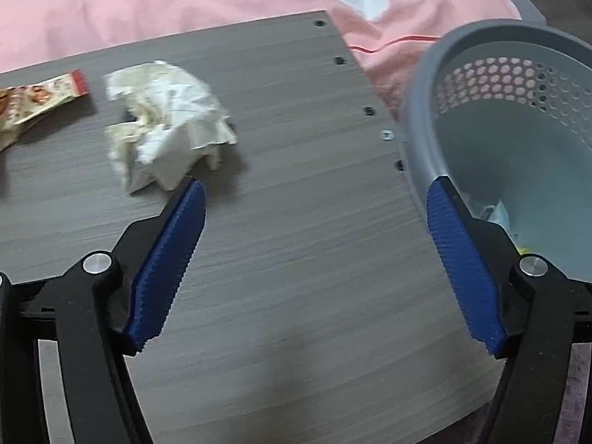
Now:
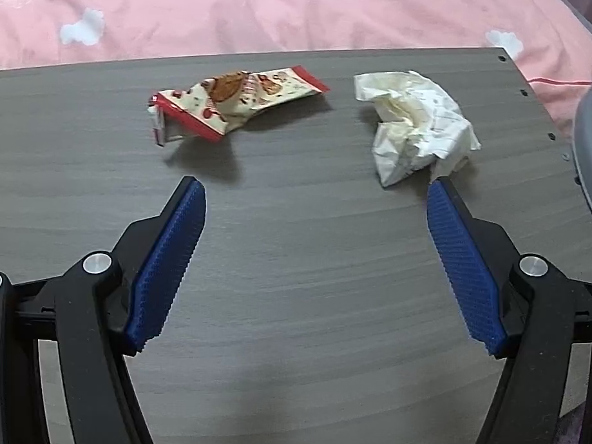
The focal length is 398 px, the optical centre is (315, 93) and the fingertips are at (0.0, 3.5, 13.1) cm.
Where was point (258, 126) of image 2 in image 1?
[31, 139]
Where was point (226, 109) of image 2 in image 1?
out of view
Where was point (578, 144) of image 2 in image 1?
[406, 117]
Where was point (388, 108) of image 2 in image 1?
[128, 107]
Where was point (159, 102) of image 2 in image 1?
out of view
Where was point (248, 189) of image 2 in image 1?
[17, 204]
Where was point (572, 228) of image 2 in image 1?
[378, 232]
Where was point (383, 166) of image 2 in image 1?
[118, 173]
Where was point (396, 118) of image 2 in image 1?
[135, 117]
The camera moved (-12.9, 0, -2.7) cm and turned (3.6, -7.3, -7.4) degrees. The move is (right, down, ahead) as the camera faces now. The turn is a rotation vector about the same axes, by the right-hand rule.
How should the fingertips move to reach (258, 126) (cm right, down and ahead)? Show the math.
In image 1: (31, 139)
Lens distortion: too large to triangulate
Depth by eye ≈ 26.5 cm
Right of the camera = (x - centre x) * depth / focal length = (258 - 315) * 26.5 / 398 = -3.8 cm
Down from the camera = (y - centre y) * depth / focal length = (126 - 93) * 26.5 / 398 = 2.2 cm
From the fingertips = (right, down, depth) - fingertips = (-3.8, 2.2, 26.5) - (0.0, 3.5, 13.1) = (-3.8, -1.3, 13.4) cm
Between the fingers? no
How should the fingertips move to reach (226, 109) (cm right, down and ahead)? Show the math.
In image 1: out of view, so can't triangulate
Depth by eye ≈ 25.5 cm
Right of the camera = (x - centre x) * depth / focal length = (226 - 315) * 25.5 / 398 = -5.7 cm
Down from the camera = (y - centre y) * depth / focal length = (109 - 93) * 25.5 / 398 = 1.0 cm
From the fingertips = (right, down, depth) - fingertips = (-5.7, 1.0, 25.5) - (0.0, 3.5, 13.1) = (-5.7, -2.5, 12.4) cm
Between the fingers? no
